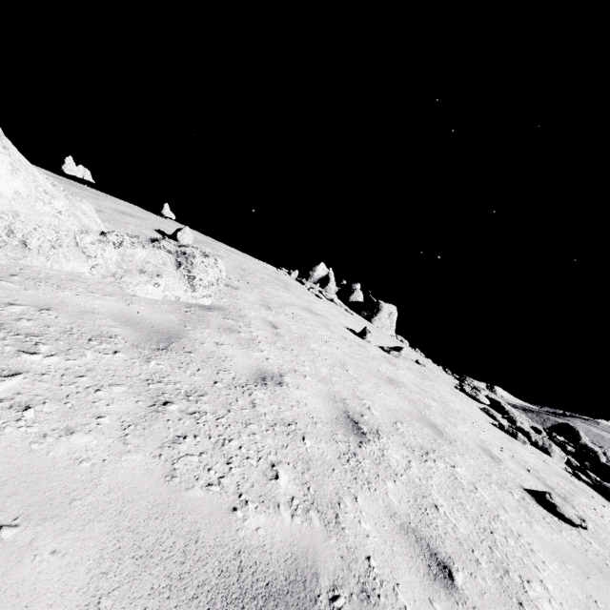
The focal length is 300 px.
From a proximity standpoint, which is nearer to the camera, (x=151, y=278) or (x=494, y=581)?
(x=494, y=581)

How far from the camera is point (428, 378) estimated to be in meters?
9.83

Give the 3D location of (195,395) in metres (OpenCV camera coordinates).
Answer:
(-0.86, 0.71, 2.40)

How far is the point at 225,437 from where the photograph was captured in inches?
81.8

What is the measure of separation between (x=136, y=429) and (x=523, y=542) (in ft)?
10.8

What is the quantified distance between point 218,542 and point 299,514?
21.1 inches

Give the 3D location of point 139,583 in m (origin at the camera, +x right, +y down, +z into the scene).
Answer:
(-0.58, 0.99, 1.08)

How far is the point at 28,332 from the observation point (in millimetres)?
2154

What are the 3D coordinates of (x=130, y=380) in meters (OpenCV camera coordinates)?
(-1.25, 0.54, 2.17)

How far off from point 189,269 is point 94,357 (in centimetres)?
262

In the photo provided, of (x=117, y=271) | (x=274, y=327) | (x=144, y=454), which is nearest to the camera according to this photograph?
(x=144, y=454)

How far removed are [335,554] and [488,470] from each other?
3.56 metres

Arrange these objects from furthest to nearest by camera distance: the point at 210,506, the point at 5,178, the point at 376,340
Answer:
1. the point at 376,340
2. the point at 5,178
3. the point at 210,506

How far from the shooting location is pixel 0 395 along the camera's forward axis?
5.09ft

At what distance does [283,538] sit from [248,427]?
88 centimetres

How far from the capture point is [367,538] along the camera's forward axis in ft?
5.90

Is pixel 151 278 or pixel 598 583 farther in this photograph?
pixel 151 278

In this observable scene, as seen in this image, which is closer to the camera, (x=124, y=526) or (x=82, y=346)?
(x=124, y=526)

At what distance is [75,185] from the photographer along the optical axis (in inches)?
424

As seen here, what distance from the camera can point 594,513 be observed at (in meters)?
4.86

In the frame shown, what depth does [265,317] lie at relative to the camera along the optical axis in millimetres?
6125

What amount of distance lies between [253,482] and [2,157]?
4.06 meters

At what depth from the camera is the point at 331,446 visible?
263cm
